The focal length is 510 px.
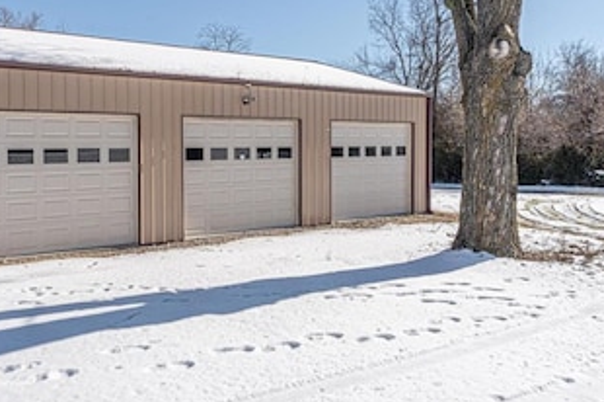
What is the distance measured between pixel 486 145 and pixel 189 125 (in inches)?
179

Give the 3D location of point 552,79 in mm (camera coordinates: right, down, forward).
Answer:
(12392, -6390, 28694)

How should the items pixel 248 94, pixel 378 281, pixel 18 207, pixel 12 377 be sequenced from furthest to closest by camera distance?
pixel 248 94 > pixel 18 207 > pixel 378 281 > pixel 12 377

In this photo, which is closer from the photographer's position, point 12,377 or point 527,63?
point 12,377

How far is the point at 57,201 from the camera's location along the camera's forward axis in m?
7.25

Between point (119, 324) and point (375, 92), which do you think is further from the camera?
point (375, 92)

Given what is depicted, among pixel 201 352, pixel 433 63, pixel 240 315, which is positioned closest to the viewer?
pixel 201 352

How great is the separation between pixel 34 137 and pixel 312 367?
219 inches

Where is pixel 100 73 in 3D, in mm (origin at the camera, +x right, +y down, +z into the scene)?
(-3085, -1946, 7289)

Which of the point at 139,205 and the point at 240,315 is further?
the point at 139,205

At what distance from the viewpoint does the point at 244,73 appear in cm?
980

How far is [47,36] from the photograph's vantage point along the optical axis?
8913 mm

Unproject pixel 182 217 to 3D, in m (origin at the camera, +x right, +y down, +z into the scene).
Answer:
(-2.09, 0.27, 8.60)

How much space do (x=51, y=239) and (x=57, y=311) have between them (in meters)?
3.26

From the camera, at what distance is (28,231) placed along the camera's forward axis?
22.9 feet

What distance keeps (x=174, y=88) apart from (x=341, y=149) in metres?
4.16

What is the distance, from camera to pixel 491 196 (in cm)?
730

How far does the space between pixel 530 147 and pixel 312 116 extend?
1688 centimetres

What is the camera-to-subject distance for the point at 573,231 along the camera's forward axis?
1064 cm

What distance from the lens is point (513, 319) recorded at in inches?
187

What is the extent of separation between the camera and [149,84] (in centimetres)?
792

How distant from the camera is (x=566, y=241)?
9.24 m

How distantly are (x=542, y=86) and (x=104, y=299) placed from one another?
2798 centimetres
